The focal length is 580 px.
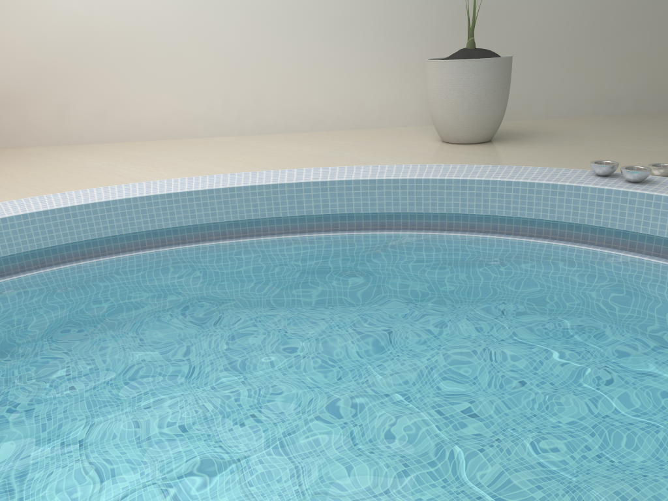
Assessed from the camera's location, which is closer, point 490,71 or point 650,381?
point 650,381

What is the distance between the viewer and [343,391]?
1915 millimetres

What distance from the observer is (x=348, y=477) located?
1.54 metres

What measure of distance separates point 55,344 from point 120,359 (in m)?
0.34

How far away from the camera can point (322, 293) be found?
8.73ft

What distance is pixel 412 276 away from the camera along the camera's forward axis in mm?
2792

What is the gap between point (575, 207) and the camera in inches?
117

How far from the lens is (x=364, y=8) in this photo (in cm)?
522

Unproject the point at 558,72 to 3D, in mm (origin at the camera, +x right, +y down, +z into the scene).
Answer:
(2109, -1673, 5445)

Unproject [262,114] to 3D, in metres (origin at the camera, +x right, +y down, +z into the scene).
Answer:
(-0.68, -1.30, 5.53)

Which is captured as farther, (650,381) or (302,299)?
(302,299)

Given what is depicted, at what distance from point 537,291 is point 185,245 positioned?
195 cm

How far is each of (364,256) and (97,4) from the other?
3.82 metres

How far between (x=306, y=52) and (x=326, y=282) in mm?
3257

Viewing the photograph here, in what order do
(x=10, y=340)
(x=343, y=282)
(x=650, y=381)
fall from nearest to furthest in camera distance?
(x=650, y=381) → (x=10, y=340) → (x=343, y=282)

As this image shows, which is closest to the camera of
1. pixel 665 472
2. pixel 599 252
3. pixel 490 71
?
pixel 665 472

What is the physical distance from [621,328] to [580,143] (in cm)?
252

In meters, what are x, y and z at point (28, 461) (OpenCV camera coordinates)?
(-0.88, 0.61, 1.66)

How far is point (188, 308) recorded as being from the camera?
2577 millimetres

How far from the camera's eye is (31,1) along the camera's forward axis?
5.16 m

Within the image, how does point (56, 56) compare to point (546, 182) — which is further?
point (56, 56)

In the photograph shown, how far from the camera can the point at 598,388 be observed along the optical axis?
73.0 inches

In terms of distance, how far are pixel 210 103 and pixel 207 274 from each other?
118 inches
